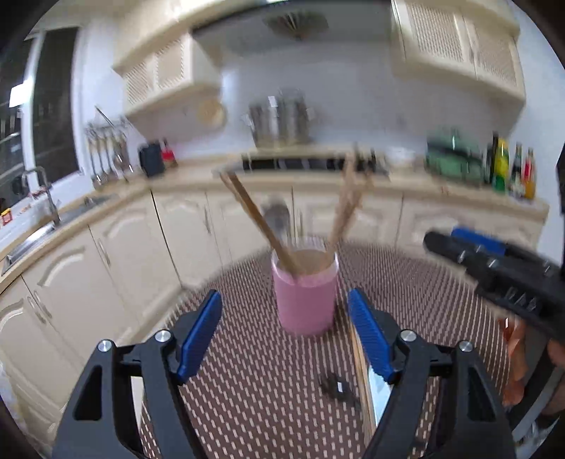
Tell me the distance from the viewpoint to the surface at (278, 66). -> approx. 41 in
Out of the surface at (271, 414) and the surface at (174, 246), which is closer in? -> the surface at (271, 414)
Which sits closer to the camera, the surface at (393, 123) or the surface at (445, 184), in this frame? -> the surface at (445, 184)
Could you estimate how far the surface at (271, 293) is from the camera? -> approx. 15 in
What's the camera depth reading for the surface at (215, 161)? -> approx. 53 in
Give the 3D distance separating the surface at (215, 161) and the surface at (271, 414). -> approx. 56 in
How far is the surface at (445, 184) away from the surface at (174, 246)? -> approx. 55 in
